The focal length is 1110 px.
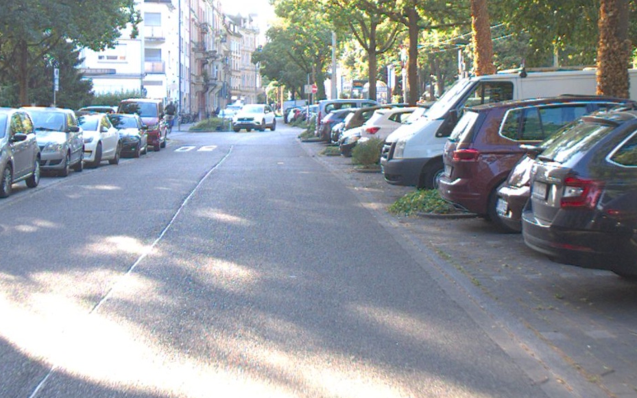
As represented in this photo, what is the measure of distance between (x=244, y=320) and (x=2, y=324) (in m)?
1.74

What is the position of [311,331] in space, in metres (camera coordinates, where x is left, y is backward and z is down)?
(0.05, -7.83, 0.88)

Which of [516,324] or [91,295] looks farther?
[91,295]

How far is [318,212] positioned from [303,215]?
25.2 inches

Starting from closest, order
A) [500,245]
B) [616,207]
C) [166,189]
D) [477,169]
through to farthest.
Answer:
[616,207], [500,245], [477,169], [166,189]

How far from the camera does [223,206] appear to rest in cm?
1687

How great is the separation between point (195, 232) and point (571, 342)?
6.75 m

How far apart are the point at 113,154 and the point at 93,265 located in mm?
21187

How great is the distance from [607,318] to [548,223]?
3.59 feet

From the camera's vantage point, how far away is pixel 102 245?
12426 mm

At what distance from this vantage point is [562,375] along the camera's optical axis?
22.3 ft

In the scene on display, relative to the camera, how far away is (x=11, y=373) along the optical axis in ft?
21.0

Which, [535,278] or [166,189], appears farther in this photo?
[166,189]

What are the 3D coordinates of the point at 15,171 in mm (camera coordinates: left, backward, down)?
(5329, -19333, -465)

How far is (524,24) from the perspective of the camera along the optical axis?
34996mm

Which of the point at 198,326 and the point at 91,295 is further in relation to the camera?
the point at 91,295

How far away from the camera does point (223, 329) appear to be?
7735mm

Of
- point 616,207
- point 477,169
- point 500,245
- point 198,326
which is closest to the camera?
point 198,326

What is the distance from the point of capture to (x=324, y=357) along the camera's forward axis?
6.88 metres

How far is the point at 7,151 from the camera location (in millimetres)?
18771

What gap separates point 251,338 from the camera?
7.48 metres

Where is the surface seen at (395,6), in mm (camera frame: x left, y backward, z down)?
(-2514, -35748, -5962)

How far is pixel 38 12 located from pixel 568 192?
29845 mm
